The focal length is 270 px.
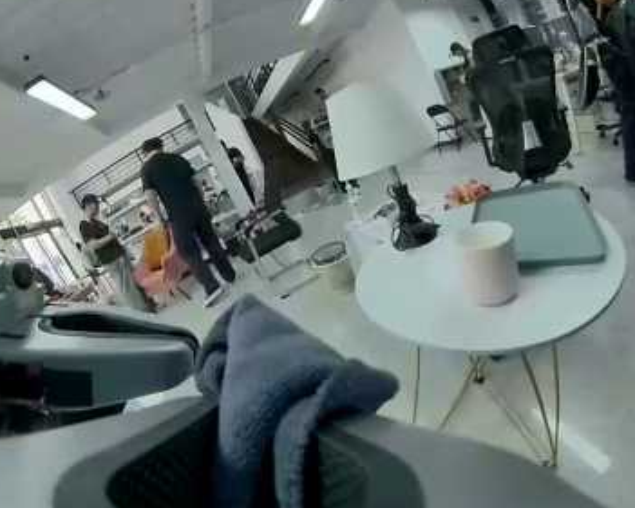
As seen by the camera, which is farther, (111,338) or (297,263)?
(297,263)

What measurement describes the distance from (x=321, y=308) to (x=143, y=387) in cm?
169.6

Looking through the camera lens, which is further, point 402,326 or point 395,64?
point 395,64

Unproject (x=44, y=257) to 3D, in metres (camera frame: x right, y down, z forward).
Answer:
(-5.068, 0.036, 3.498)

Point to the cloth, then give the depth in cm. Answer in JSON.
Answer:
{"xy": [259, 423], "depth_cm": 7.4}

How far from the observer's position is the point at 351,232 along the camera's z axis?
1.626m

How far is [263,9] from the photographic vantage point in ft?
8.653

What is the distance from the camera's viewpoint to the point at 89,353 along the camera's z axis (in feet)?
0.275

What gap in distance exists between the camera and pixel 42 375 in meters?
0.070

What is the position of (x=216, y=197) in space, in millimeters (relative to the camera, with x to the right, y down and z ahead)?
(-1515, -878, 3922)

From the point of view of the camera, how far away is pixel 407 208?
615 mm

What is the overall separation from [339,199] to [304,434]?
4.043m

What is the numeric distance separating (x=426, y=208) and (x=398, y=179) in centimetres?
85.5

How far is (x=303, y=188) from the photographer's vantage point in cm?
476.5

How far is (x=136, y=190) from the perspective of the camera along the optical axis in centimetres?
349.7

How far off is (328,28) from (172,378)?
537.9 centimetres

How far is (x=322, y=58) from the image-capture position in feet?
16.819
